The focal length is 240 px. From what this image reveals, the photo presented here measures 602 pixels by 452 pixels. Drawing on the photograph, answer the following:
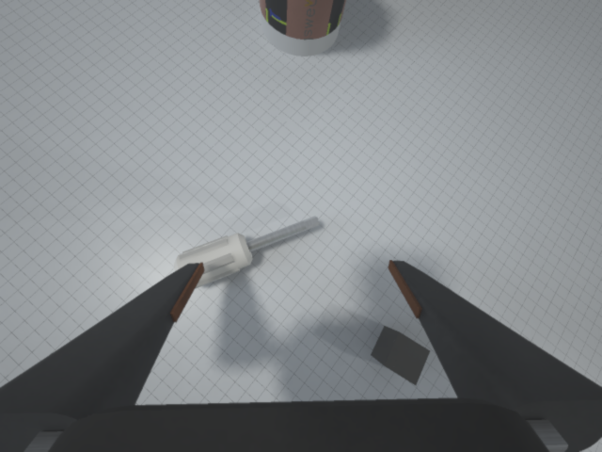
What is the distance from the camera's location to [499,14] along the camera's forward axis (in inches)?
9.61

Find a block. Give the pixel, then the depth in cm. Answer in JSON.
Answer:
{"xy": [400, 354], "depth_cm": 14.5}

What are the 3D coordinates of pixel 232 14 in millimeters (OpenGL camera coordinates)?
(-59, 183, -212)

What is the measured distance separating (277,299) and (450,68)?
25.2 centimetres

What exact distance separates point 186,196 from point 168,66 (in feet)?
0.362

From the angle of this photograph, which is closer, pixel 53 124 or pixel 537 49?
pixel 53 124

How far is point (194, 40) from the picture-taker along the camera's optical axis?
7.96 inches

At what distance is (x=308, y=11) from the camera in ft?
0.573

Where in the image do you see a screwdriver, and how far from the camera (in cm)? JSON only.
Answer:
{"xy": [234, 251], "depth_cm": 14.7}

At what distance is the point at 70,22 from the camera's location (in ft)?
0.638

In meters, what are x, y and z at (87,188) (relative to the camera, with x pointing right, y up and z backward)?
(-0.147, 0.026, -0.168)

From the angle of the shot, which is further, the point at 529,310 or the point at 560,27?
the point at 560,27

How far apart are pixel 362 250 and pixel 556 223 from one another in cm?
16.6

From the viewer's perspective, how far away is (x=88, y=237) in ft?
0.531

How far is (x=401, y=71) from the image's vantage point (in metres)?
0.217

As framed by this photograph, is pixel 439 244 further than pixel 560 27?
No

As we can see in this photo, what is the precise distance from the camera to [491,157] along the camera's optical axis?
0.207 m

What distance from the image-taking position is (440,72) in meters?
0.221

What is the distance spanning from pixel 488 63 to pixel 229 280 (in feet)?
0.982
